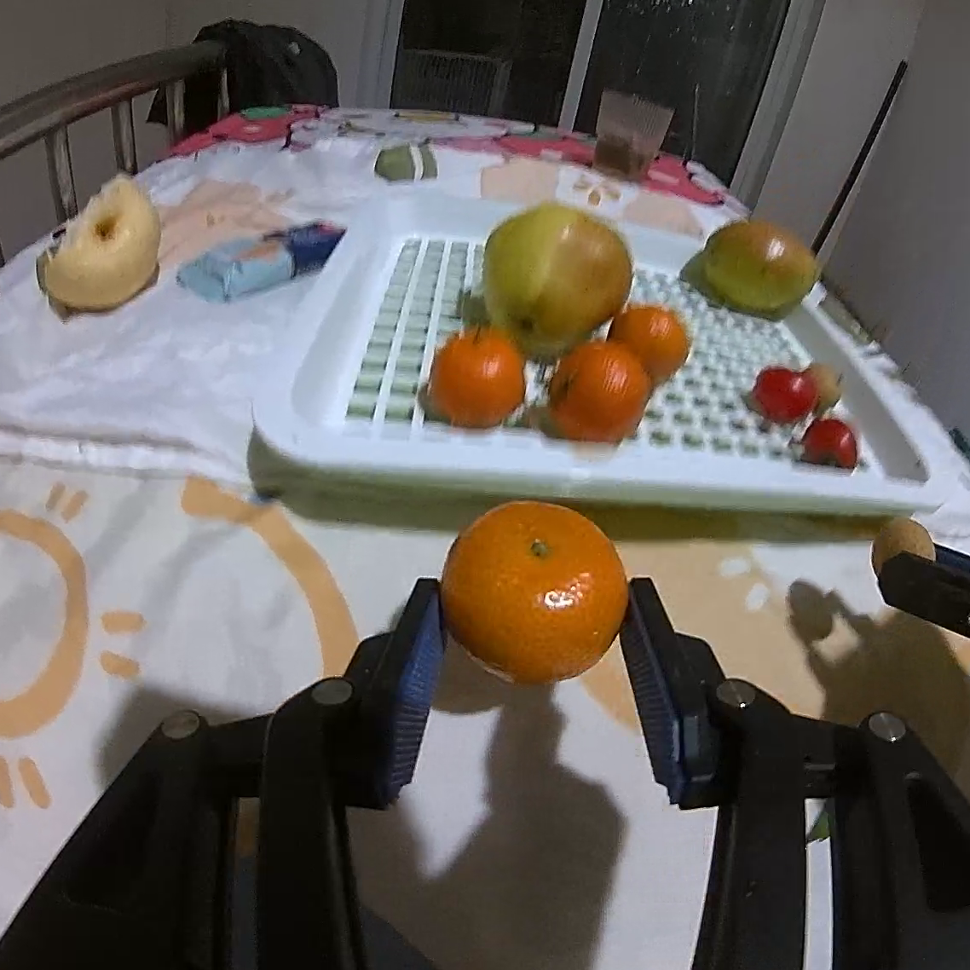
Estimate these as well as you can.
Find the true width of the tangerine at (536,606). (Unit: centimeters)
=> ~3.9 centimeters
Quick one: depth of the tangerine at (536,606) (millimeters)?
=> ~97 millimeters
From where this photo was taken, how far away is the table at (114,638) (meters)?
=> ~0.122 meters
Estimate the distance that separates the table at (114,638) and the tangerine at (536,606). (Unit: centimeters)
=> ~14.0 centimeters
